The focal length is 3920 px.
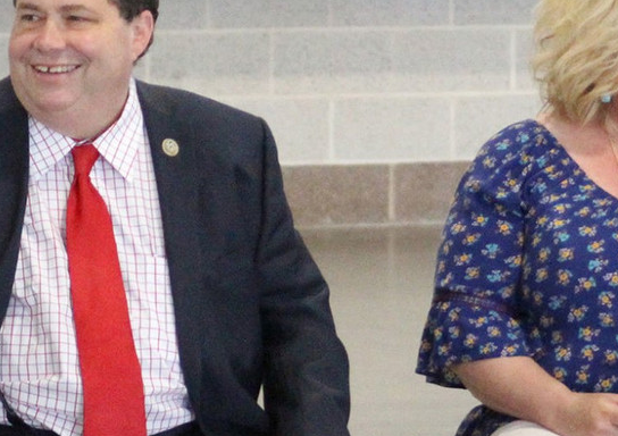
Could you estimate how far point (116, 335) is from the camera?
5486 millimetres

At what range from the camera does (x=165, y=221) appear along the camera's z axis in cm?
565

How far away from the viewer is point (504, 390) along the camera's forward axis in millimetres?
5652

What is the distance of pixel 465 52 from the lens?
14.4 metres

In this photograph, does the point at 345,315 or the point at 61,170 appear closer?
the point at 61,170

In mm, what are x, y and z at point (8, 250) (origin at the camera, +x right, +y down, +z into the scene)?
(-420, 45, 5483)

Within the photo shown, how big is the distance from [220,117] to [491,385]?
23.2 inches

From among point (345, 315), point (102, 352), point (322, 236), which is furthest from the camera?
point (322, 236)

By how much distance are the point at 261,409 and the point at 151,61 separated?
8.14 meters

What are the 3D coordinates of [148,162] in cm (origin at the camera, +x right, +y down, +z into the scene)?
(-24, -8, 578)

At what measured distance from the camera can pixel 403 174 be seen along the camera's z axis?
570 inches

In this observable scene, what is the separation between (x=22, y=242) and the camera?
5568mm

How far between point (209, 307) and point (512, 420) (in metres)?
0.50

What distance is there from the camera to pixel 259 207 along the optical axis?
5.81m

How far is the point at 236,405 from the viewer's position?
18.4 feet

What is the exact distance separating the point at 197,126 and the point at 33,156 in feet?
0.91

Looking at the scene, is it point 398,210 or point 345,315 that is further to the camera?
point 398,210

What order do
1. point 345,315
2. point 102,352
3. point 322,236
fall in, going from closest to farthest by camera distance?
point 102,352, point 345,315, point 322,236

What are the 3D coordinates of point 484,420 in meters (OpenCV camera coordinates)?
(0.26, 0.31, 5.91)

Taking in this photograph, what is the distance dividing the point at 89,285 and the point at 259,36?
860 cm

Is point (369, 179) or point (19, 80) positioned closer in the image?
point (19, 80)

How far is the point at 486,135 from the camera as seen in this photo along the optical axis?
47.9ft

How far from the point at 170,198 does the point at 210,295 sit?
155mm
